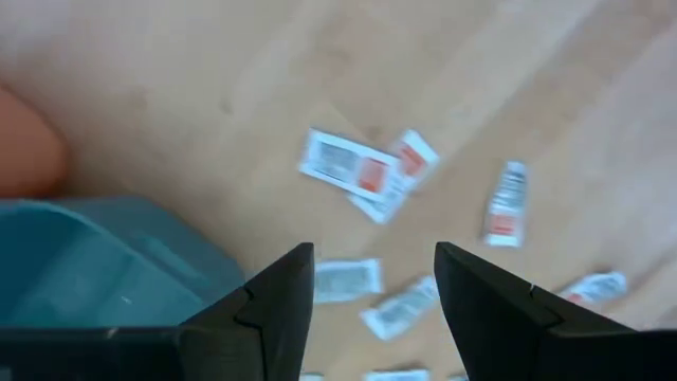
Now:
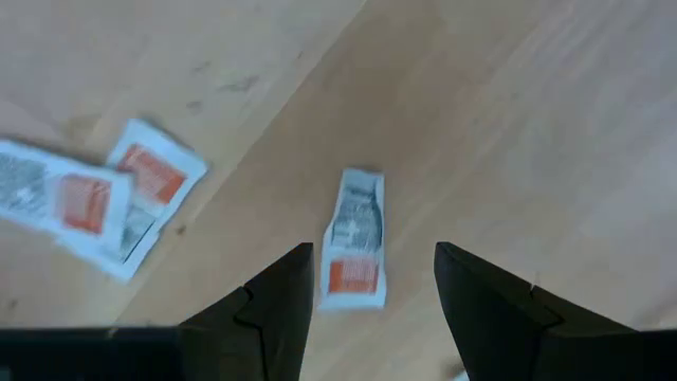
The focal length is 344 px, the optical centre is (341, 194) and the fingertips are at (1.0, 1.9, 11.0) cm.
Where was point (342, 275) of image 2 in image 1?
[498, 223]
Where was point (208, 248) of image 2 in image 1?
[429, 205]
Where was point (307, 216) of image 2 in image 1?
[483, 187]
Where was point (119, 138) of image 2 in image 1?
[396, 139]
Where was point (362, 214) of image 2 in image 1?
[513, 187]
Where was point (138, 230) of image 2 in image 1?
[395, 192]
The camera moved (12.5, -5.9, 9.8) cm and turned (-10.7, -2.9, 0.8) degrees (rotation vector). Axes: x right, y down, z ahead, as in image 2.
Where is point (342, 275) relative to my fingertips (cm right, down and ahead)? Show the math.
Match in image 1: (498, 223)
Lens distortion: small
With the camera's turn undone = (498, 223) rotated by (10.7, 2.9, -0.8) degrees = (520, 156)
Parallax in x = 520 - 342 = 178 px
Pixels from centre = 520 - 341 = 179 px
Depth = (focal length * move right - pixels from centre * move ahead) / parallax = (344 * 12.5 - 179 * 9.8) / 178 = (4300 - 1754.2) / 178 = 2545.8 / 178 = 14.3 cm
Right of the camera = (x - centre x) * depth / focal length = (342 - 341) * 14.3 / 344 = 0.0 cm
Down from the camera = (y - centre y) * depth / focal length = (275 - 194) * 14.3 / 344 = 3.4 cm
From the fingertips = (right, down, depth) - fingertips = (0.0, 3.4, 14.3) - (1.0, 1.9, 11.0) = (-1.0, 1.5, 3.3) cm
Would closing now pinch that exact spot? no
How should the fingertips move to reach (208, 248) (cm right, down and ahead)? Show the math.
Match in image 1: (429, 205)
Lens distortion: small
With the camera's turn undone = (429, 205) rotated by (10.7, 2.9, -0.8) degrees = (449, 139)
Parallax in x = 449 - 208 = 241 px
Pixels from centre = 449 - 341 = 108 px
Depth = (focal length * move right - pixels from centre * move ahead) / parallax = (344 * 12.5 - 108 * 9.8) / 241 = (4300 - 1058.4) / 241 = 3241.6 / 241 = 13.5 cm
Right of the camera = (x - centre x) * depth / focal length = (208 - 341) * 13.5 / 344 = -5.2 cm
Down from the camera = (y - centre y) * depth / focal length = (248 - 194) * 13.5 / 344 = 2.1 cm
From the fingertips = (right, down, depth) - fingertips = (-5.2, 2.1, 13.5) - (1.0, 1.9, 11.0) = (-6.2, 0.2, 2.5) cm
Would closing now pinch that exact spot? no
